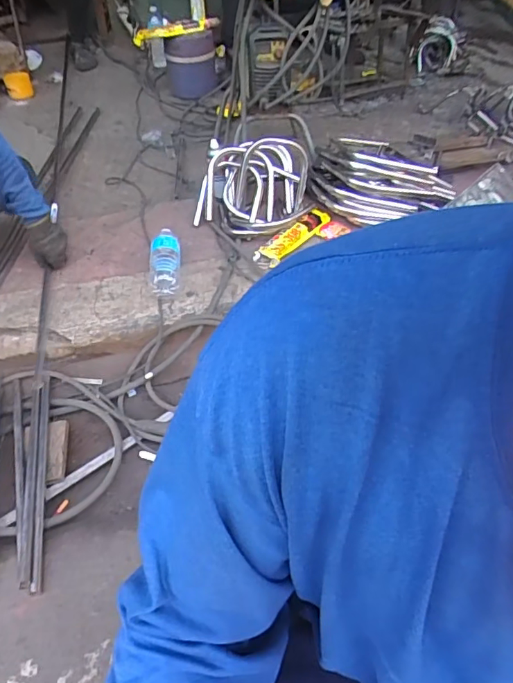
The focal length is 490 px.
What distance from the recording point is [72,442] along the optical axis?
1.099 metres

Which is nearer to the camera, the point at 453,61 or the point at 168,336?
the point at 168,336

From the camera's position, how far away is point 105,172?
1646mm

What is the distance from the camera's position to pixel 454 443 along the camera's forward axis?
19.3cm

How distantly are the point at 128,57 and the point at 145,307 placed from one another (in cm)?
172.9

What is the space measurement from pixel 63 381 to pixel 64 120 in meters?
1.203

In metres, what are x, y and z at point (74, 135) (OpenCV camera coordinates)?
(-0.687, -0.778, 1.836)

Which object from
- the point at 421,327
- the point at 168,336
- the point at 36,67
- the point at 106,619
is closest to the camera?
the point at 421,327

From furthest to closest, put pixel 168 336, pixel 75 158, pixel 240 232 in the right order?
1. pixel 75 158
2. pixel 240 232
3. pixel 168 336

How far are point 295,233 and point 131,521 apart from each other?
79.6cm

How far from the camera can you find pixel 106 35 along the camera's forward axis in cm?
244.5

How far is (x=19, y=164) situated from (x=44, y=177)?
1.521 feet

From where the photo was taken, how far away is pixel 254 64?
1.344 metres

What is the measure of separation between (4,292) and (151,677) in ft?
3.674

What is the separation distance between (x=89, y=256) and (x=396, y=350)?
123.9 cm

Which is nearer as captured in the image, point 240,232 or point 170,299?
point 170,299

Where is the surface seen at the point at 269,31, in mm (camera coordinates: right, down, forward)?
(34, -812, 1273)

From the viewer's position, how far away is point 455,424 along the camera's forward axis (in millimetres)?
192

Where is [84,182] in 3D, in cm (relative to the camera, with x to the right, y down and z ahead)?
(-56.2, -52.2, 159.5)

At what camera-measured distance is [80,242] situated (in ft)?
4.389

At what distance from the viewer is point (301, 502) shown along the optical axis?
218mm

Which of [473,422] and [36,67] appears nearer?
[473,422]

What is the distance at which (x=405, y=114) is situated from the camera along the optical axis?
175.3 cm
